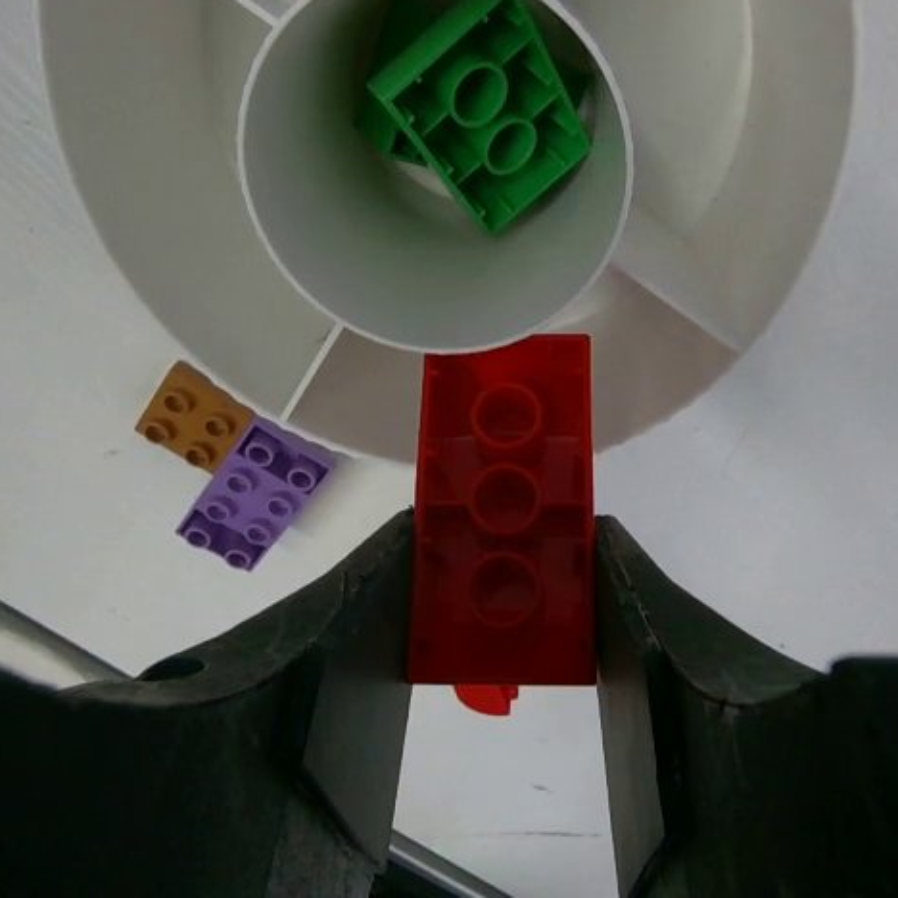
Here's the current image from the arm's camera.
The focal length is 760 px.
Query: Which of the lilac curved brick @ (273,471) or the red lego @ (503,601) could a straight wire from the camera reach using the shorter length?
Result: the red lego
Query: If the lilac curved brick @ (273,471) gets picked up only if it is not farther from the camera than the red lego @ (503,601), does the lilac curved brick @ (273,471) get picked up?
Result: no
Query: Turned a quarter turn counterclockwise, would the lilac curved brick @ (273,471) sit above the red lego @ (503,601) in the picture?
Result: no
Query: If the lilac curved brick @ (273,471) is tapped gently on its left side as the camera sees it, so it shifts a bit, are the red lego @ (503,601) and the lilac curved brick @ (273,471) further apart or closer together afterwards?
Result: closer together
